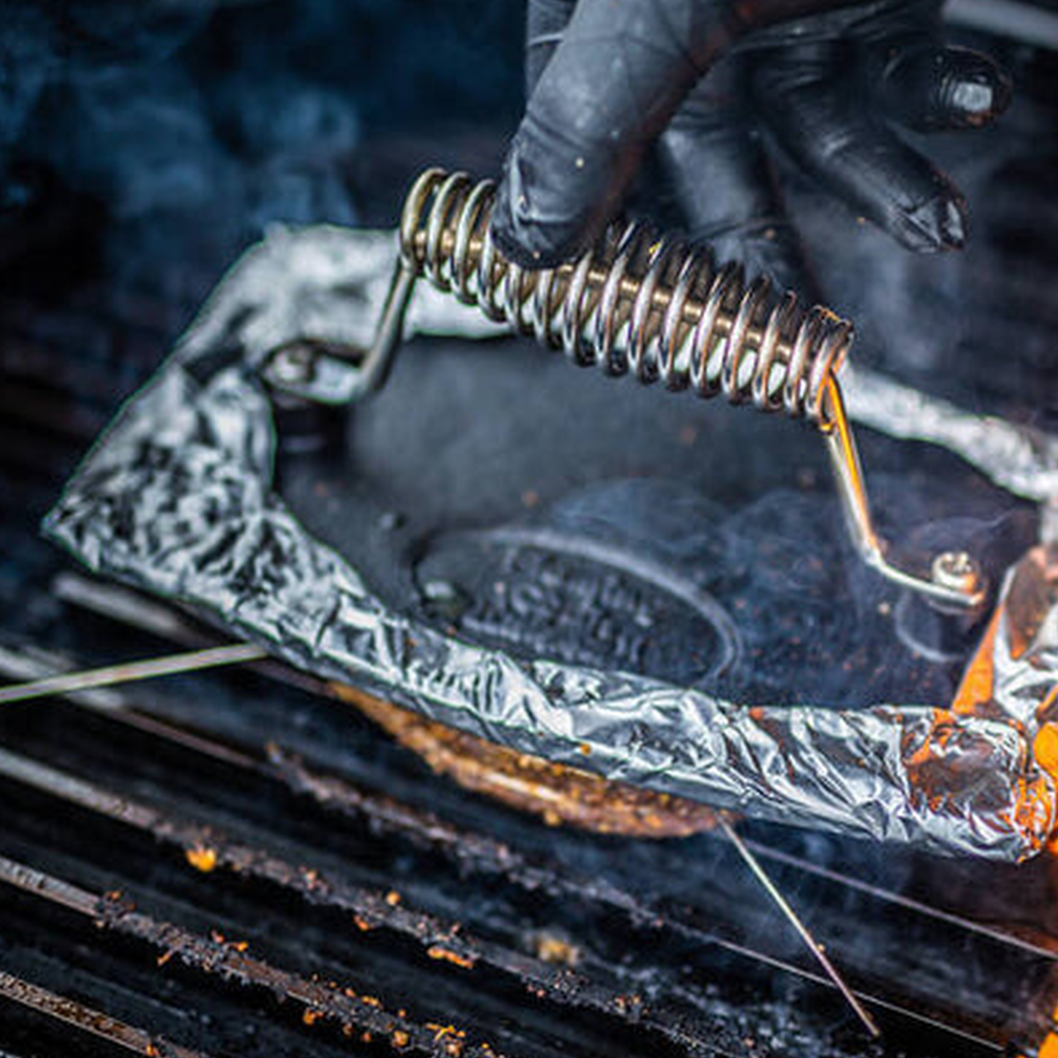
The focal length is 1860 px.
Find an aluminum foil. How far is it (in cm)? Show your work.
Location: (594, 720)
Edges: (95, 455), (1053, 704)
Size in the image = √((1053 − 95)² + (704 − 455)²) = 990 px
True size ≈ 23.0 cm
Depth = focal length × true size ÷ size in the image = 1860 × 23.0 ÷ 990 = 43.2 cm
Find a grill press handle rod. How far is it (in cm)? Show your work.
Location: (656, 337)
Edges: (404, 208), (984, 584)
Size in the image = √((984 − 404)² + (584 − 208)²) = 691 px
True size ≈ 14.9 cm
Depth = focal length × true size ÷ size in the image = 1860 × 14.9 ÷ 691 = 40.1 cm
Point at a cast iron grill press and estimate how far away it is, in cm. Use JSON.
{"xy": [557, 704], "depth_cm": 41.5}
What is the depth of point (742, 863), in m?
0.437
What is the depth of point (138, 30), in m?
0.559
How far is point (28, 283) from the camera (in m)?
0.554
